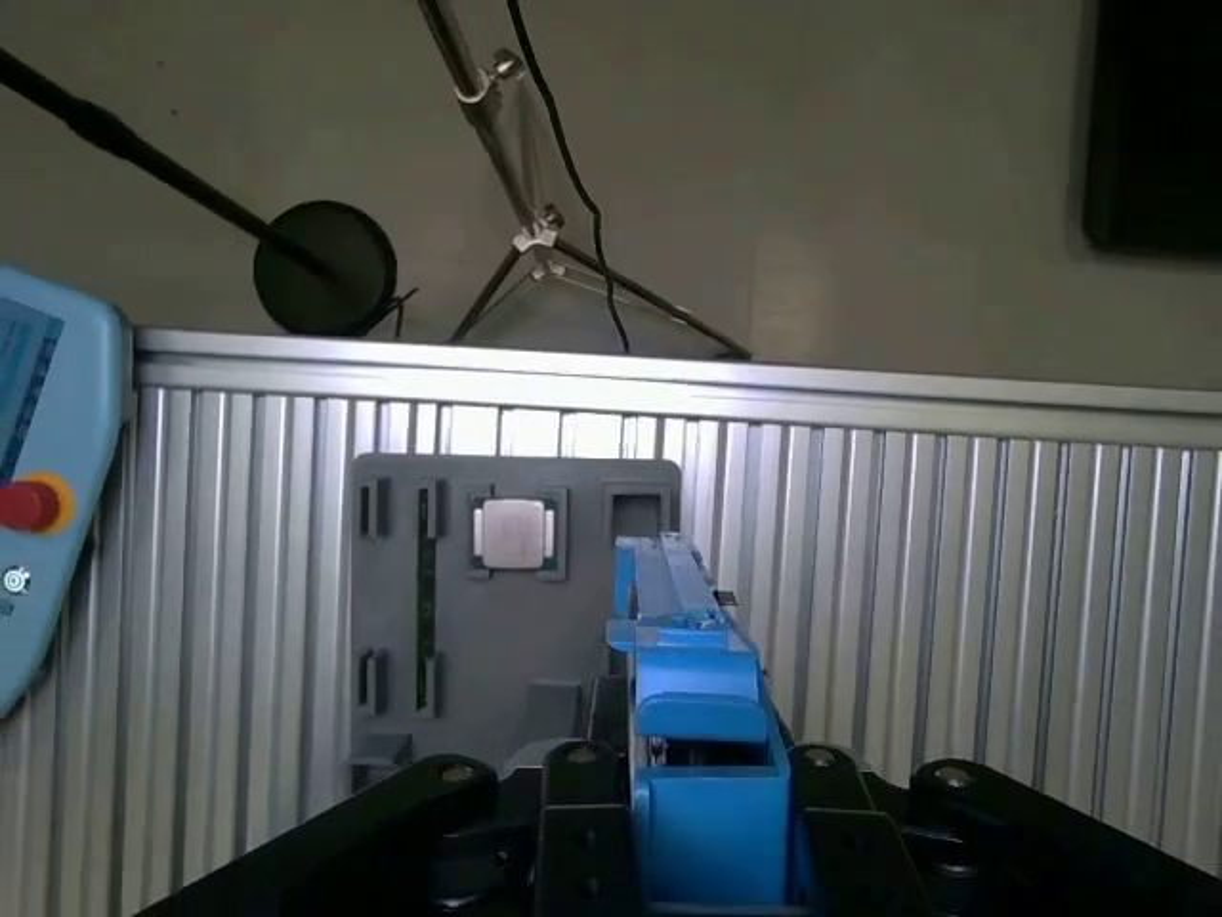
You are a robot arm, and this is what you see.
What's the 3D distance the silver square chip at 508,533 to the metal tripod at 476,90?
33.0 centimetres
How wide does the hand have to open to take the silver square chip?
4.8 centimetres
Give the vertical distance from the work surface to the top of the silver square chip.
2.4 centimetres
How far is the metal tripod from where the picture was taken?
54.4 centimetres
